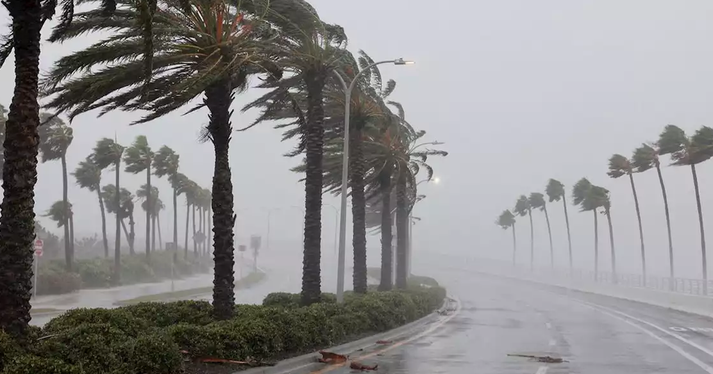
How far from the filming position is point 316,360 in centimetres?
1561

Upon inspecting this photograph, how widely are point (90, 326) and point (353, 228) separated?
1759 centimetres

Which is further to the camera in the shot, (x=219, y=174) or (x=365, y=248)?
(x=365, y=248)

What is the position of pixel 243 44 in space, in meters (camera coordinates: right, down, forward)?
(-2.52, -3.18, 17.14)

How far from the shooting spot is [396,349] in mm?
18901

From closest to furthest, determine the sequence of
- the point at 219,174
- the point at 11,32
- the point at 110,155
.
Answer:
the point at 11,32 → the point at 219,174 → the point at 110,155

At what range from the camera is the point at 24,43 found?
1163 cm

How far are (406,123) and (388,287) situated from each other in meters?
7.88

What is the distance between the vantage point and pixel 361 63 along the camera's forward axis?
30.1 m

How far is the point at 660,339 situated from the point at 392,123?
13.2m

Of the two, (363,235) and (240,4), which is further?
(363,235)

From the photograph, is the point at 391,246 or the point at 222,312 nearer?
the point at 222,312

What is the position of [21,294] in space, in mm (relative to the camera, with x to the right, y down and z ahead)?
(-4842, 1562, 11092)

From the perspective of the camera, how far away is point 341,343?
59.7ft

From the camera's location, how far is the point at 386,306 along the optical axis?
76.4 feet

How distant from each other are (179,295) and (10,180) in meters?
40.0

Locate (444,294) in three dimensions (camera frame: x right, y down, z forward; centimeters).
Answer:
(523, 641, 4553)

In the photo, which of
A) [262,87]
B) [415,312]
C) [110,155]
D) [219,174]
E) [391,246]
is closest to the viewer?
[219,174]

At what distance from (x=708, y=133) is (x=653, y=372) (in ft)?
157

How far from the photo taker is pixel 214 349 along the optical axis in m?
13.2

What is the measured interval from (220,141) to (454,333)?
1083 centimetres

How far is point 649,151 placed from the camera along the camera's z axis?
245ft

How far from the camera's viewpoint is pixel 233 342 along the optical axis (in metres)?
13.6
